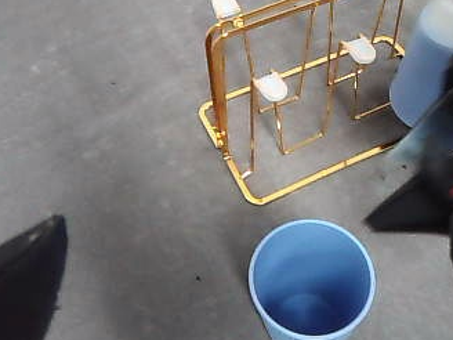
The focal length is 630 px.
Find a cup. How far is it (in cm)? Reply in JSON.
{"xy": [314, 288], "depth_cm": 50.1}
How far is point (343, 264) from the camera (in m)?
0.455
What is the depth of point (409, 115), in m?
0.574
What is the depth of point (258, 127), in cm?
63.0
